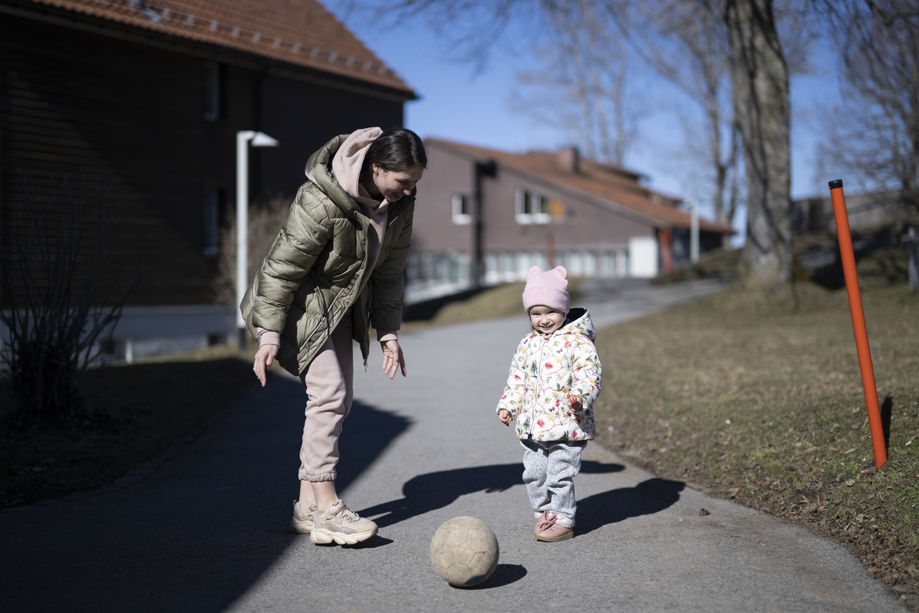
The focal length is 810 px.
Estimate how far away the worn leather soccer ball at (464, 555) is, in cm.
342.0
